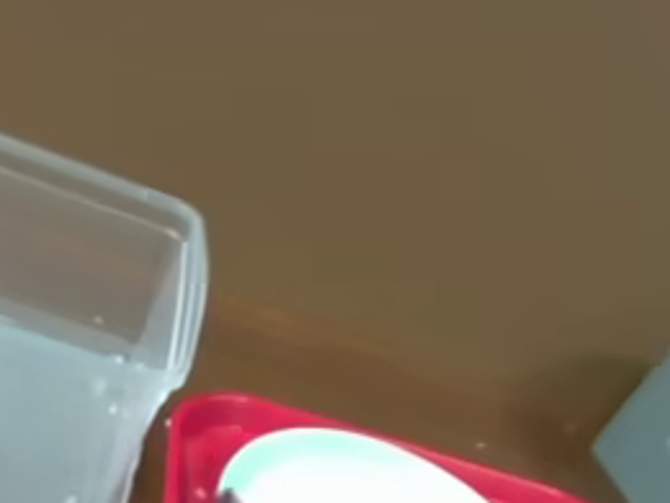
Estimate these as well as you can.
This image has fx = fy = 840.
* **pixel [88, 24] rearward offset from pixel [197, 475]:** 13.3cm
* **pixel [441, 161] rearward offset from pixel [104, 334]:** 13.2cm
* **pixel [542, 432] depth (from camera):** 64.1cm
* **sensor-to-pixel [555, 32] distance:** 57.6cm
